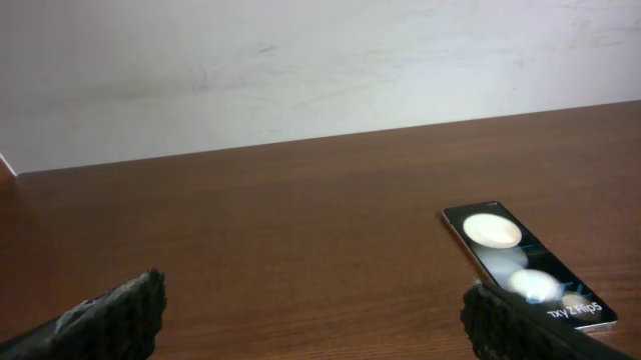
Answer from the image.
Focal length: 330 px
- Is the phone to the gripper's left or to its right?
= right
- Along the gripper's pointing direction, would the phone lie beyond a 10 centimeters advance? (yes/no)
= yes
